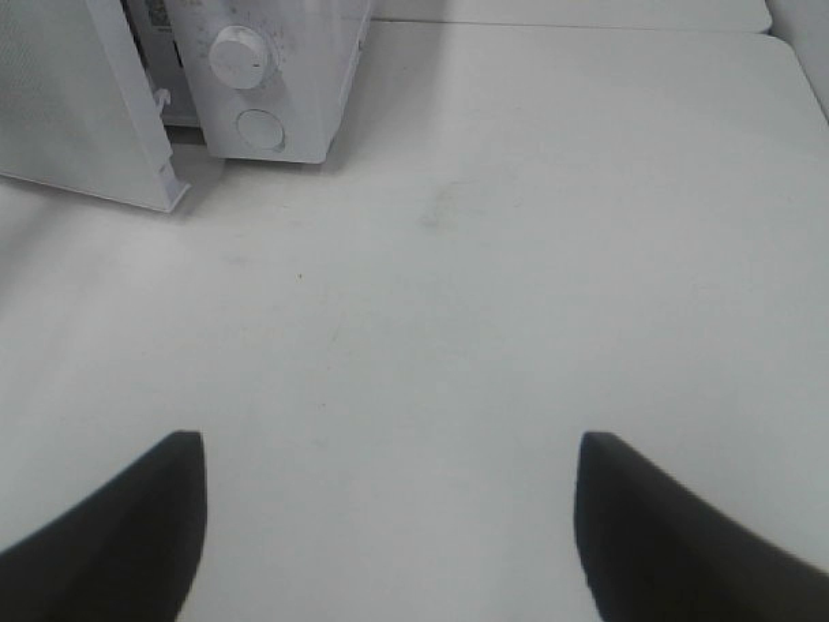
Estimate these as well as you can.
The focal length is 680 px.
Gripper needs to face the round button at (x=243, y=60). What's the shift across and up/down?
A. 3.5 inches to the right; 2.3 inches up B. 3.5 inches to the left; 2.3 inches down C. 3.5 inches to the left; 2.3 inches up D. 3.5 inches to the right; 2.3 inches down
C
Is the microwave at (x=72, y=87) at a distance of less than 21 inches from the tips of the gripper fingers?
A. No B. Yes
B
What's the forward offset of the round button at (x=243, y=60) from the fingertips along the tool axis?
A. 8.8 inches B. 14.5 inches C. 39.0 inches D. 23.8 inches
B
